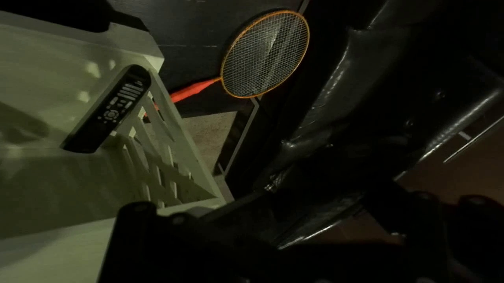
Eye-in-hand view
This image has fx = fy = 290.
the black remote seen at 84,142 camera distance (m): 0.584
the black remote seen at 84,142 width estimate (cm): 5.1
